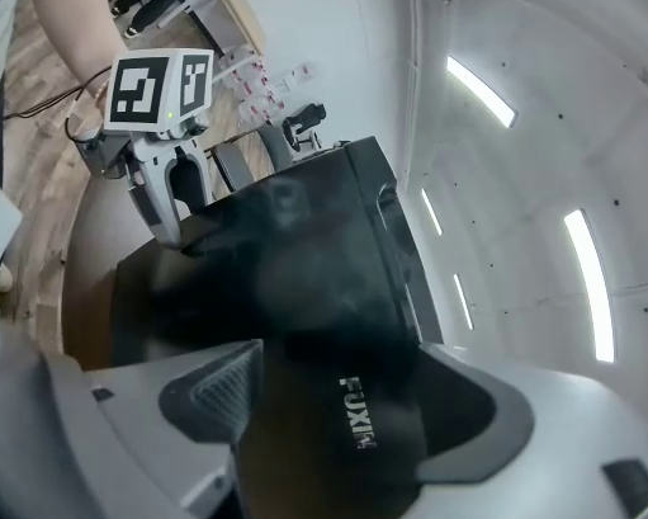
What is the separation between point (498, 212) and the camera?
284.6 cm

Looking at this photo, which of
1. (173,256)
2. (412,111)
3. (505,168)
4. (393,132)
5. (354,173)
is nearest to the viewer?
(354,173)

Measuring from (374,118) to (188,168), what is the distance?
461.5 centimetres

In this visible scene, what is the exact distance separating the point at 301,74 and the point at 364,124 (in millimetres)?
1784

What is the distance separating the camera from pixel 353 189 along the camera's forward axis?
11.6 centimetres

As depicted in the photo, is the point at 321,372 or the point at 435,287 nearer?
the point at 321,372

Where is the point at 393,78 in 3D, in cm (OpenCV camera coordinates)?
(126.5, -341.1, 261.9)

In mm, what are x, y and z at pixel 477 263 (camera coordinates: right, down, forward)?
(3837, 126, 3998)

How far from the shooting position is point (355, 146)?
0.403ft

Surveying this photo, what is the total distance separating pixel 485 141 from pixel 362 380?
4.387 metres

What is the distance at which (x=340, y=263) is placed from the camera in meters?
0.110

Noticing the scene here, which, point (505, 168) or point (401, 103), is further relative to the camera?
point (401, 103)

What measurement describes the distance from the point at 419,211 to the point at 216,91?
5439 mm

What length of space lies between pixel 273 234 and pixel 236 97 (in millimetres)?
3564

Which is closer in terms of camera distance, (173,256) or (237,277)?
(237,277)

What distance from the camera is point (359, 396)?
0.095 metres

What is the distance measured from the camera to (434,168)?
15.776 feet

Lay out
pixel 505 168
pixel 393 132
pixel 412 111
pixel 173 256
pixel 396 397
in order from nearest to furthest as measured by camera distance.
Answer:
pixel 396 397 → pixel 173 256 → pixel 505 168 → pixel 412 111 → pixel 393 132

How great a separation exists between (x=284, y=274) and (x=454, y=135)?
522.6 cm

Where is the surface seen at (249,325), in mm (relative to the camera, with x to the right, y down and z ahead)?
(-49, 43, 119)

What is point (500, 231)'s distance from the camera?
9.760 ft

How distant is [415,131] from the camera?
3.462 meters

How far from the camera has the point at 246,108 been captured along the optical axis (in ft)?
7.679
